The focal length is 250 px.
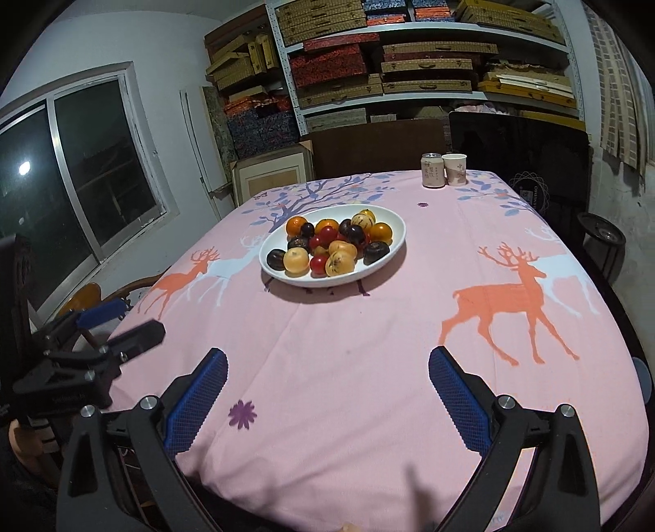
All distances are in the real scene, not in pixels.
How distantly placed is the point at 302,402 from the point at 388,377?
0.090 m

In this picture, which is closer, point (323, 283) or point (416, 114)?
point (323, 283)

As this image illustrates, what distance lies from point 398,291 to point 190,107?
1.833 meters

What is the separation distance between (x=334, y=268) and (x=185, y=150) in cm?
162.2

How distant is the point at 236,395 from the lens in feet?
0.800

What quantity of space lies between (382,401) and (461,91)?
1.597 meters

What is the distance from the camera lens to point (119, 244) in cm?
106.1

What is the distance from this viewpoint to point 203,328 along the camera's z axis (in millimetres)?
349

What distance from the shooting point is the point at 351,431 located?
0.194m

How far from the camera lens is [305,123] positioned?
1.430 m

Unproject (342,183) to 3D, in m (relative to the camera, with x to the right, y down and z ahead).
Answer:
(0.041, -0.312, 0.780)

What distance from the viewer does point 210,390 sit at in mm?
88

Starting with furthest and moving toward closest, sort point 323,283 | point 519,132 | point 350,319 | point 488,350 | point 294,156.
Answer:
1. point 294,156
2. point 519,132
3. point 323,283
4. point 350,319
5. point 488,350

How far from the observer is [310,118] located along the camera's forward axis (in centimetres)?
140.6

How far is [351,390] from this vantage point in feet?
0.759

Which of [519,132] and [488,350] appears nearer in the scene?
[488,350]

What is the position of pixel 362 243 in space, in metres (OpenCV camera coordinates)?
(0.053, -0.058, 0.406)

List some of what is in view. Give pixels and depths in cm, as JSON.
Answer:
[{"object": "can", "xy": [432, 170], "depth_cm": 59.1}, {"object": "pink tablecloth", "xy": [368, 327], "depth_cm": 29.5}, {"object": "paper cup", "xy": [455, 170], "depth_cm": 57.6}]
